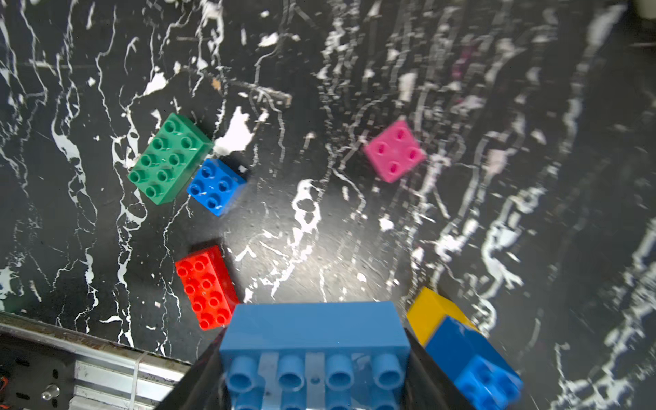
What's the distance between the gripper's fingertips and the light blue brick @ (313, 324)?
Around 23 mm, I'd say.
